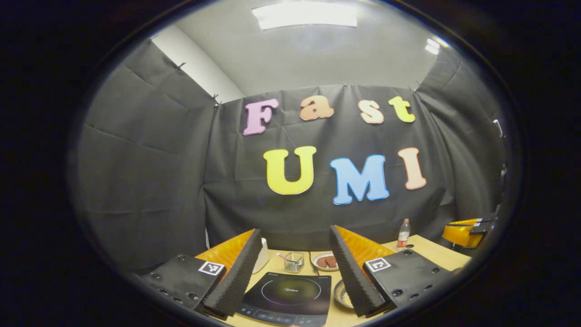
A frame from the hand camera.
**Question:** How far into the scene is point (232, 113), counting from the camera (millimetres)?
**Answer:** 1204 mm

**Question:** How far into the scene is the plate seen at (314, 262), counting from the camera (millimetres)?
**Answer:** 625 mm

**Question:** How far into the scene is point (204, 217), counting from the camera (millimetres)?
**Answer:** 882 mm

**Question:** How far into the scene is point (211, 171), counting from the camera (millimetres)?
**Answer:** 1001 mm

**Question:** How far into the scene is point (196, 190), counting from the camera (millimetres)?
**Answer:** 891 mm

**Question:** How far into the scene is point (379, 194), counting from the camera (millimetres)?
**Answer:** 781 mm

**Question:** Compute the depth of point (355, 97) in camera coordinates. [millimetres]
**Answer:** 1018 mm

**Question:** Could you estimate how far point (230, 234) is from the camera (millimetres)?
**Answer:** 900 mm

